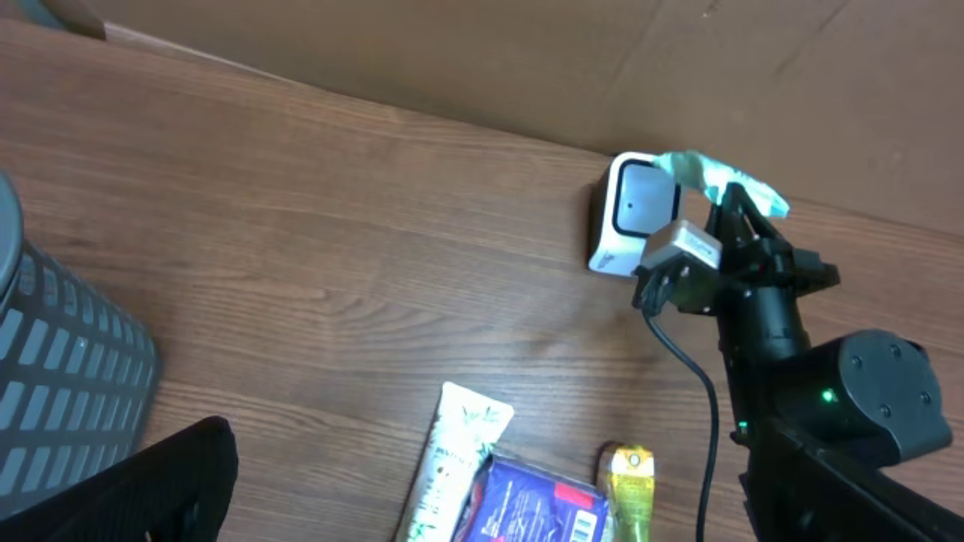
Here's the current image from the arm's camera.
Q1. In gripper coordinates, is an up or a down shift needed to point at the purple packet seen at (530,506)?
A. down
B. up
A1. A.

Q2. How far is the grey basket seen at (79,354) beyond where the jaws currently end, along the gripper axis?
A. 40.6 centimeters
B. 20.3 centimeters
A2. B.

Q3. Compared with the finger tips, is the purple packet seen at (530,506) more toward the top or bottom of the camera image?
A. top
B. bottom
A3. B.

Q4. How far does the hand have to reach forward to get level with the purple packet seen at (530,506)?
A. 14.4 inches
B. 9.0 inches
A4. B.

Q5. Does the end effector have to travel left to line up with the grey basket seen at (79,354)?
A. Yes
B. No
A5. A.

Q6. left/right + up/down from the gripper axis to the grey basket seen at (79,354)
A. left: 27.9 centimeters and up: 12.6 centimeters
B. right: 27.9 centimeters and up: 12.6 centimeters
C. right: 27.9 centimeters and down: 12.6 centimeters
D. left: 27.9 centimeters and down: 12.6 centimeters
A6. D.

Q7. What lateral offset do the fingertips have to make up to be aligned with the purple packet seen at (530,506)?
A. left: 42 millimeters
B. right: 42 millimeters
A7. B.

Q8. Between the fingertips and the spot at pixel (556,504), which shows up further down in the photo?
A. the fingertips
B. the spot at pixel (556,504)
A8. B.

